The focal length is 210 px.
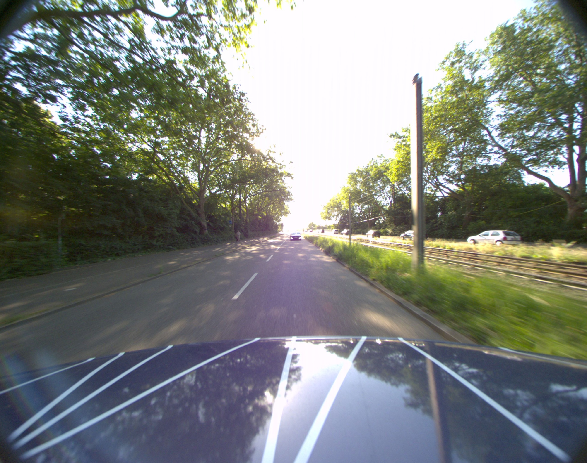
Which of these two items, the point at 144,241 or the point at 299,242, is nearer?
the point at 144,241

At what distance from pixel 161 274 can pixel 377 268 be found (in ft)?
26.1

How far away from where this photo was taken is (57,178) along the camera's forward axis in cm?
1055

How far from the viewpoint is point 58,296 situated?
18.5 feet

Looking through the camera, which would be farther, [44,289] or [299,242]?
[299,242]

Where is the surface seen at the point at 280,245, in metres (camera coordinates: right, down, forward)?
(-1.65, 1.31, 23.85)

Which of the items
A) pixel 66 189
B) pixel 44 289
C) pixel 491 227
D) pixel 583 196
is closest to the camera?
pixel 44 289

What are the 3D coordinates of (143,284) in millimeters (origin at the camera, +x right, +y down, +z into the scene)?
(-5116, 1712, 6992)

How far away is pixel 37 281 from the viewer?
7.29 m

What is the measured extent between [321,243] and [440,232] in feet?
75.7

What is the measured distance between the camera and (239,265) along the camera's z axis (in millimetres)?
10417

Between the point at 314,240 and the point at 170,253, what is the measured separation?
1442cm

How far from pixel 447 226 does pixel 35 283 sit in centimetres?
3909

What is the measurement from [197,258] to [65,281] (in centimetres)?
631

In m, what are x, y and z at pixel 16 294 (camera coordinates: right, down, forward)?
(-7.81, 1.72, 5.78)

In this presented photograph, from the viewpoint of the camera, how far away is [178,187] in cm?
2092

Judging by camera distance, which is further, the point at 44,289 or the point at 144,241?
the point at 144,241

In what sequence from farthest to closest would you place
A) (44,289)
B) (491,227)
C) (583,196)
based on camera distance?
1. (491,227)
2. (583,196)
3. (44,289)

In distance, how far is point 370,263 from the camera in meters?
6.88

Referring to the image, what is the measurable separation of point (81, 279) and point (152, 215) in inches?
345

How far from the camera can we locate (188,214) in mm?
20400

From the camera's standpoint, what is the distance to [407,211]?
38380 mm

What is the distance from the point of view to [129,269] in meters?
9.52
